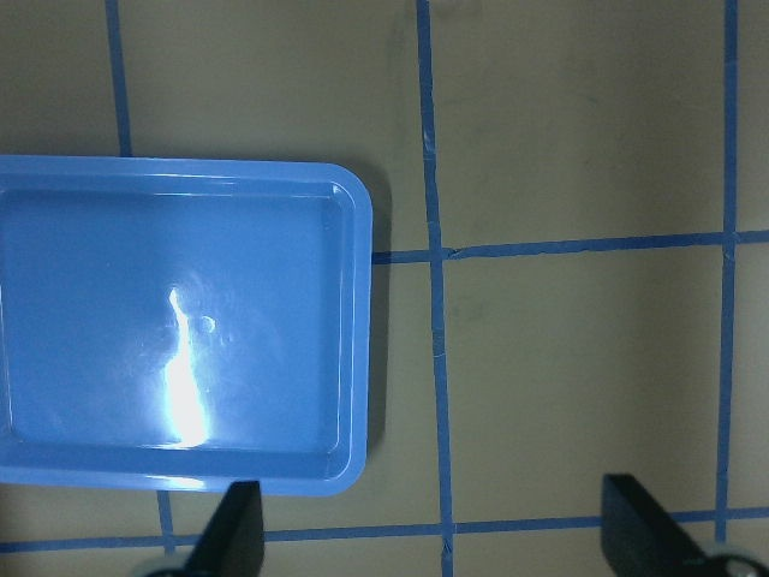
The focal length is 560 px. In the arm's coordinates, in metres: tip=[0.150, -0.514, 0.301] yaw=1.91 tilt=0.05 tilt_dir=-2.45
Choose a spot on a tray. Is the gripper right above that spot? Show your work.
Tray: pixel (185, 303)
Going straight down, the gripper lands at: (409, 334)
Error right in the image ≈ -0.186 m
Error up in the image ≈ 0.029 m
Image right, in the arm's axes = (cos(yaw), sin(yaw)) = (cos(1.91), sin(1.91)) = (-0.333, 0.943)
Image up, in the arm's axes = (-sin(yaw), cos(yaw)) = (-0.943, -0.333)
Move = error right × image right + error up × image up = -0.186 × (-0.333, 0.943) + 0.029 × (-0.943, -0.333) = (0.035, -0.185) m
Goal = tip + move = (0.150, -0.514) + (0.035, -0.185) = (0.185, -0.699) m
Distance to move = √(0.035² + (-0.185)²) = 0.188 m
Lined up (within 0.02 m)? 0.188 ≥ 0.02, so no
